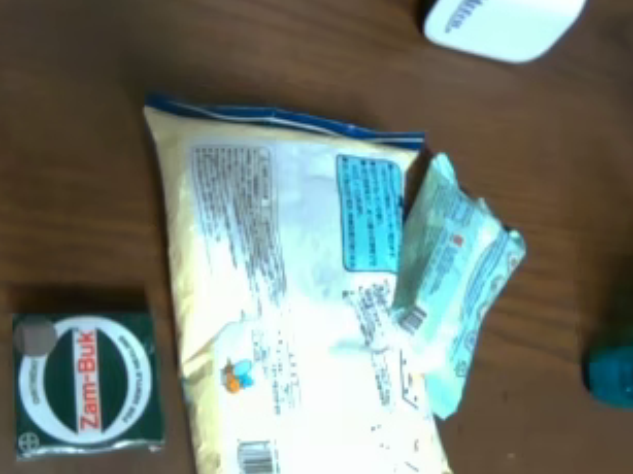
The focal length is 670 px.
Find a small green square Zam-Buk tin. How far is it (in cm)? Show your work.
Position in the image: (83, 353)
Opposite edges: (18, 386), (158, 383)
Span in pixels = √((158 - 18)² + (386 - 383)²) = 140 px
True span ≈ 5.9 cm
Depth = focal length · true span / span in pixels = 670 · 5.9 / 140 = 28.2 cm
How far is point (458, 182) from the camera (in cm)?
40.9
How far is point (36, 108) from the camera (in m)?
0.329
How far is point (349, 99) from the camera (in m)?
0.392
